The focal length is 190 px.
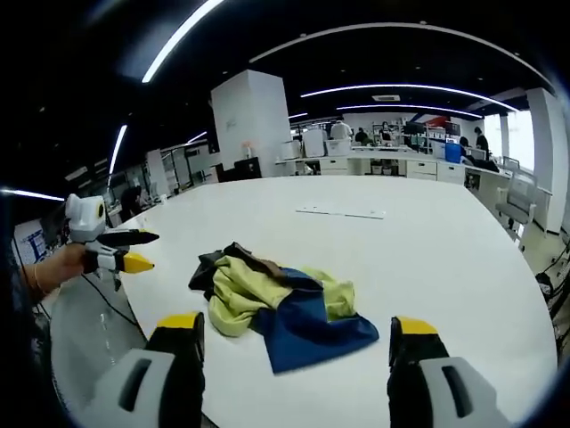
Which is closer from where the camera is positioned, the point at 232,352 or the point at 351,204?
the point at 232,352

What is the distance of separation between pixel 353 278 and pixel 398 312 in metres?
0.105

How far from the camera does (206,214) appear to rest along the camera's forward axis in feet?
2.655

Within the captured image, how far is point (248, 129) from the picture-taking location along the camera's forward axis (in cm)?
267.6

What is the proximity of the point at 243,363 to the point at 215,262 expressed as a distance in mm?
204

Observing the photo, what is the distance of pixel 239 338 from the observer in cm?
23.1

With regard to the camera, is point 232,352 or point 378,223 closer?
point 232,352

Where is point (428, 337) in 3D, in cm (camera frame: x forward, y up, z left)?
(6.4, -5.3, -6.7)

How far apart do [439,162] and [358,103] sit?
4680mm

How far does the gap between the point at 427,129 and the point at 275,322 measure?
6.006 metres

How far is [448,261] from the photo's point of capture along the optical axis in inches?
11.02

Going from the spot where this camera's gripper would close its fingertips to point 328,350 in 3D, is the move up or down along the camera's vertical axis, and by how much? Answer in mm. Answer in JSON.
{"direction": "down", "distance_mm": 94}

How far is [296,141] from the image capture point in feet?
8.679

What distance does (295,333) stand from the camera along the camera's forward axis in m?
0.217

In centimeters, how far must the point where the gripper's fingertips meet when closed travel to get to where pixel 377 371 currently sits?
13.9

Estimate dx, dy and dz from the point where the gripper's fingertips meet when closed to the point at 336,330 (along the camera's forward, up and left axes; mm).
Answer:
(79, -70, -41)

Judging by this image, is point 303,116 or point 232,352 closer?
point 232,352

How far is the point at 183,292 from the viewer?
334 mm

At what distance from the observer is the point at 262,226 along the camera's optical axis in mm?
581

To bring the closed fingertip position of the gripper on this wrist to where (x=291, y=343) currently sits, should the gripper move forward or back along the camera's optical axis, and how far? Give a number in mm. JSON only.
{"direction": "forward", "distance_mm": 79}

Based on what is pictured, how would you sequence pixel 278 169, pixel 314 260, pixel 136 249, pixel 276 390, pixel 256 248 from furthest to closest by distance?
1. pixel 278 169
2. pixel 136 249
3. pixel 256 248
4. pixel 314 260
5. pixel 276 390

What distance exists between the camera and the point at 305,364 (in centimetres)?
18.4

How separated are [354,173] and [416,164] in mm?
938

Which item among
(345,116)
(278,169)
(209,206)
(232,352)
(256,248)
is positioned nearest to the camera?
(232,352)

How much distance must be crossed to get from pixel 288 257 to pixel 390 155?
2.412 meters

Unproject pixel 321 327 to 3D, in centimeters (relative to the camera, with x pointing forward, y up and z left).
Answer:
(21.1, -12.3, -3.5)

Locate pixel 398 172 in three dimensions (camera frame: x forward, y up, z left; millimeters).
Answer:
(3838, 1355, -2485)
